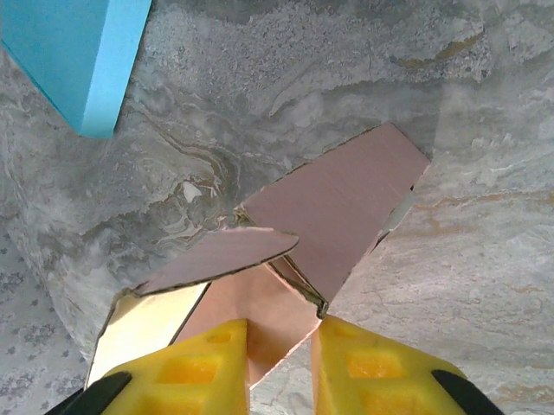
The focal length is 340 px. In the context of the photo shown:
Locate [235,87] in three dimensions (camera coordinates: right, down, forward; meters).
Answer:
(-0.028, -0.080, 0.225)

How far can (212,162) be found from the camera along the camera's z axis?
26.2 centimetres

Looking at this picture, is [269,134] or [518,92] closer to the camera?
[518,92]

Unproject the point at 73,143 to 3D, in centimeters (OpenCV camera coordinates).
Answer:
(-22.8, -7.1, 37.3)

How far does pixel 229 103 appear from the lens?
0.763 feet

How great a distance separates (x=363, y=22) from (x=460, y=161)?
0.08 metres

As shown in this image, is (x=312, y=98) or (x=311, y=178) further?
(x=312, y=98)

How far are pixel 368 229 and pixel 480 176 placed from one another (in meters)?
0.09

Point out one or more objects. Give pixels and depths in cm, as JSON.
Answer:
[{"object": "blue box", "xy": [87, 52], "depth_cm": 25.0}]

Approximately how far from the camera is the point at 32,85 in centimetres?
37.7

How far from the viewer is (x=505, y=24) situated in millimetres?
139

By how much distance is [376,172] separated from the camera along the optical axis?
0.444 ft

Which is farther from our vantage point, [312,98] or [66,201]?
[66,201]

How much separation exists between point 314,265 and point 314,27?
0.15 m

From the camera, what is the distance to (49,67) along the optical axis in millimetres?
286

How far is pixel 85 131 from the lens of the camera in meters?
0.30

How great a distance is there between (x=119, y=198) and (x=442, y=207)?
12.35 inches

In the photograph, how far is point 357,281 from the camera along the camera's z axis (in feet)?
0.74
